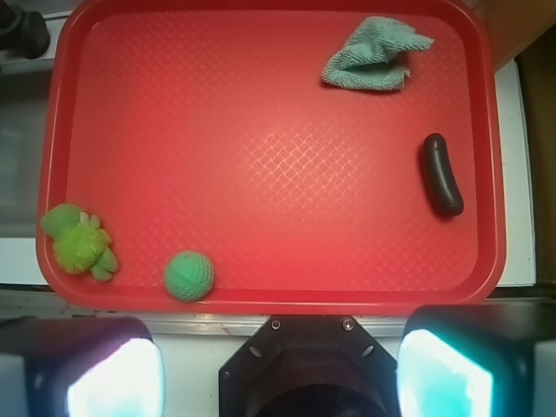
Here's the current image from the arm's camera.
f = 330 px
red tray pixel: <267, 93>
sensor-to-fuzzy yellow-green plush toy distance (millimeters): 277
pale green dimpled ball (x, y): <188, 276>
